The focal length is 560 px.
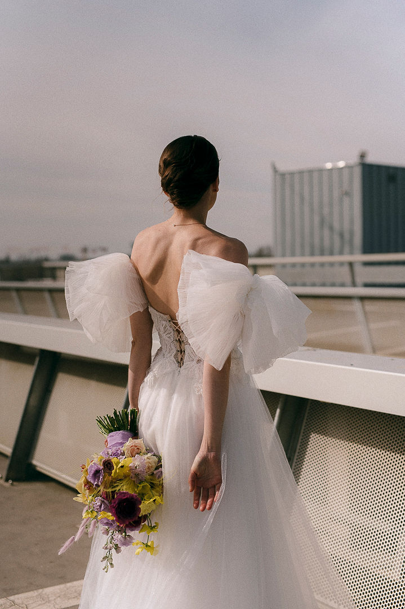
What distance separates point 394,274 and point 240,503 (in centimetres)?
913

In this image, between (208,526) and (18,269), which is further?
(18,269)

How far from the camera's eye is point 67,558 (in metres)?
2.65

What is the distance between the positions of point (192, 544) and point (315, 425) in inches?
38.1

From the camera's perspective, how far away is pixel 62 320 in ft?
14.0

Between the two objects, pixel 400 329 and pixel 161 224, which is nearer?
pixel 161 224

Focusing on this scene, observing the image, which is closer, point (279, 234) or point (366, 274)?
point (366, 274)

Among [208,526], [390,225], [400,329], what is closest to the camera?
[208,526]

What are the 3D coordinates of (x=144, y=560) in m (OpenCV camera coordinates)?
(-0.15, 0.67, 1.47)

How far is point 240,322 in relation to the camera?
137cm

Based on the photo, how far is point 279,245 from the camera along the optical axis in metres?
18.5

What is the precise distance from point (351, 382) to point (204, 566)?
89cm

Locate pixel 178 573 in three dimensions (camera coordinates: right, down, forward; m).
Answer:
(-0.06, 0.67, 1.38)

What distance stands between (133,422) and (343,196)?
16.2m

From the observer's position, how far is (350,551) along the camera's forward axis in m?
1.97

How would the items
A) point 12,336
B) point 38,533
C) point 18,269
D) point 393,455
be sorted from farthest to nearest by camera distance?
point 18,269 → point 12,336 → point 38,533 → point 393,455

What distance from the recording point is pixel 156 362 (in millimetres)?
1633

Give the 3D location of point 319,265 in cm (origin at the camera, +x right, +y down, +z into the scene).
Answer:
(293, -98, 1402)

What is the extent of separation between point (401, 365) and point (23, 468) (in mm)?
2809

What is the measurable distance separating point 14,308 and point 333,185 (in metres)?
11.2

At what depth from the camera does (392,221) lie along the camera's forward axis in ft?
55.0

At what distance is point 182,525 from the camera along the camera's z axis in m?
1.42

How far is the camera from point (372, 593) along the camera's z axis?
1.86 metres
